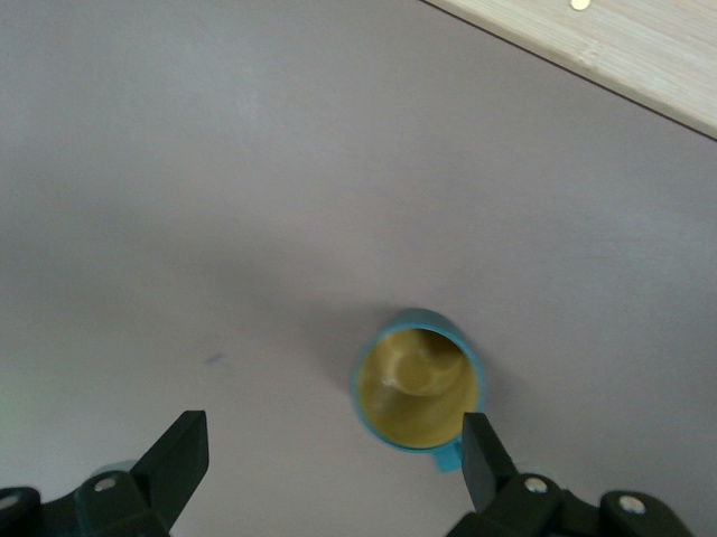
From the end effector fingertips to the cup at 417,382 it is 20.5 cm.
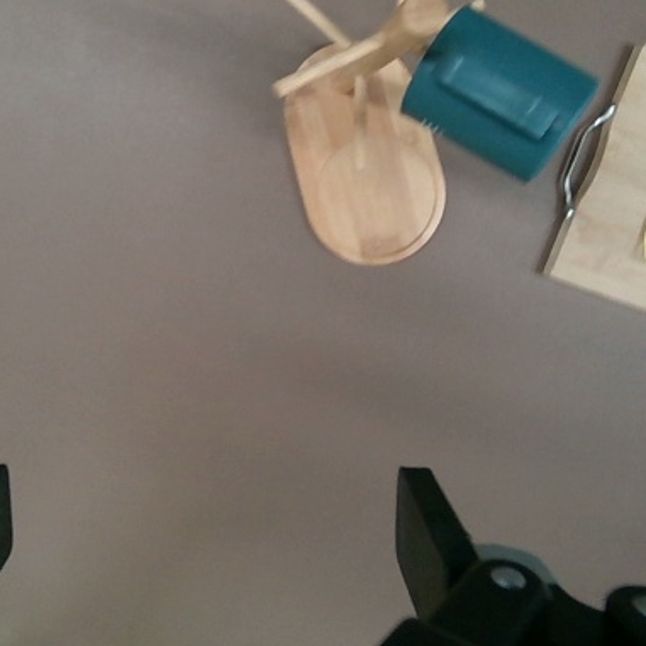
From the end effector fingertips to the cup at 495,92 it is 29.6 cm.
